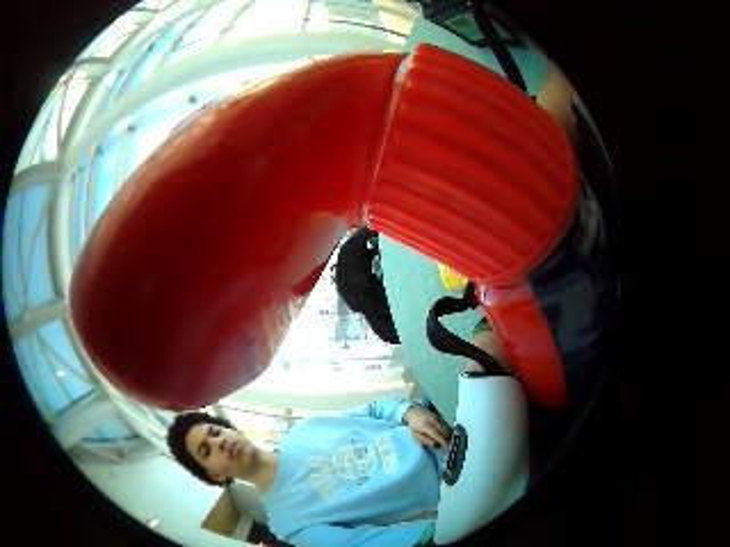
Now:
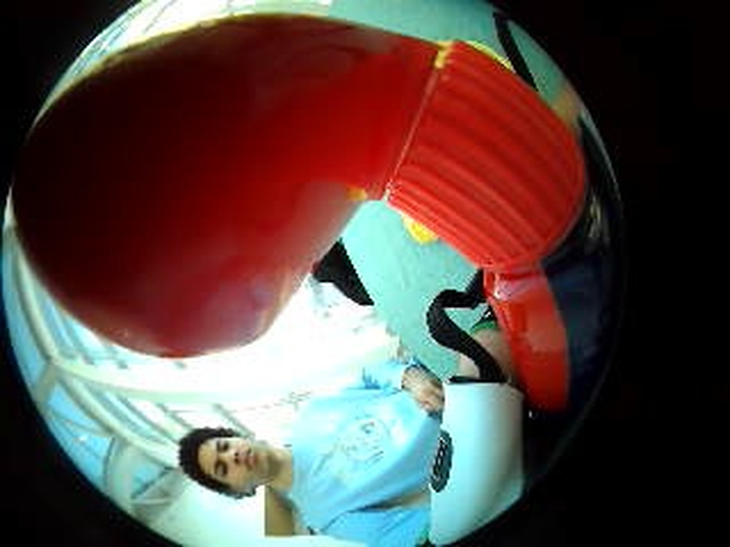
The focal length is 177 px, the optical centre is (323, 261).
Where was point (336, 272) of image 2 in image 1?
[368, 305]
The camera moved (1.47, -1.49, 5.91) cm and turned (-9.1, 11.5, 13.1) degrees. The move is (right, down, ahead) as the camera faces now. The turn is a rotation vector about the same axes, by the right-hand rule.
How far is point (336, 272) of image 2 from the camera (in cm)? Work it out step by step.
Match in image 1: (368, 305)
Lens distortion: small
Without the rotation = (368, 305) rotated by (9.1, -11.5, -13.1) degrees = (336, 269)
Disparity in y = 269 - 272 = -3 px, too small to triangulate
Depth by eye ≈ 94.9 cm
